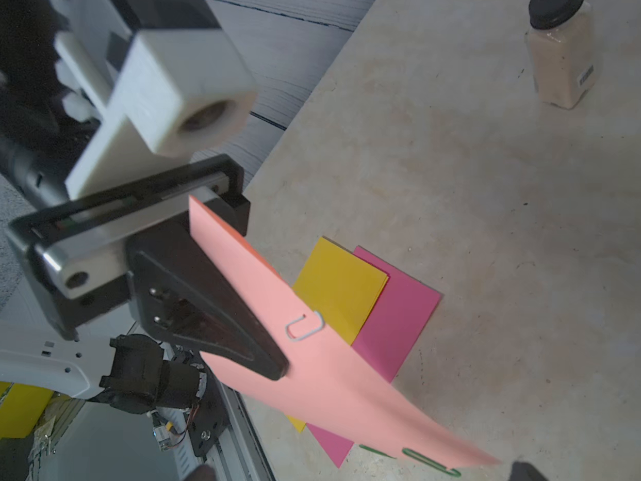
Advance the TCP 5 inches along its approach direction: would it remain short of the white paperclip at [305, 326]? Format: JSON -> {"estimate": false}
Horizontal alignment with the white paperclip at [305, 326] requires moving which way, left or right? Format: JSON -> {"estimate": "left"}
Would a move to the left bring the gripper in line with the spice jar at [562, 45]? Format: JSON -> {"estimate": false}
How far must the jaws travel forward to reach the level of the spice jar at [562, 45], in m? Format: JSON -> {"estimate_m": 0.299}
